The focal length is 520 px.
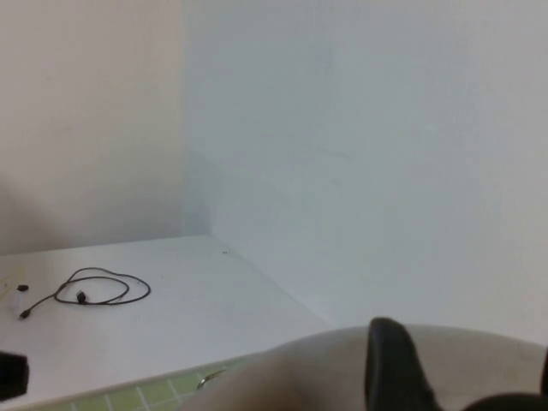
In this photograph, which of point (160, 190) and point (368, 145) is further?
point (160, 190)

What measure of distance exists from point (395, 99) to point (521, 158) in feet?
0.546

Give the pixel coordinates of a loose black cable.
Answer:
(86, 290)

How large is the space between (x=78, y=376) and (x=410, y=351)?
2.074 feet

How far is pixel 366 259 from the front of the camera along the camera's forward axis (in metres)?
0.682

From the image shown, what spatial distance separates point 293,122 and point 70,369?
0.450 meters

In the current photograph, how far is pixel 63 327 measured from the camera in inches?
29.33

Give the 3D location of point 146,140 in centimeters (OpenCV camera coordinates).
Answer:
(-25.8, -15.6, 107.3)

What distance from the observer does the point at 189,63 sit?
1.022m

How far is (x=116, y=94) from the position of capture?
100.1 centimetres

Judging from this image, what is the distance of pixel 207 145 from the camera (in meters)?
1.022

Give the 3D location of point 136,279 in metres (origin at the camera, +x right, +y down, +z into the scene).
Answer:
(-0.235, 0.109, 0.901)

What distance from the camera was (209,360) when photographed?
27.42 inches

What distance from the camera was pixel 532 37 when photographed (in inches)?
17.42

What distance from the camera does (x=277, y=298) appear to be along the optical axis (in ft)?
2.884

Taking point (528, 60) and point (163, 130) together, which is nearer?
point (528, 60)

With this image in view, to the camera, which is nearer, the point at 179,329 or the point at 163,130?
the point at 179,329

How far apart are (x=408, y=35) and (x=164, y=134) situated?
0.648 meters
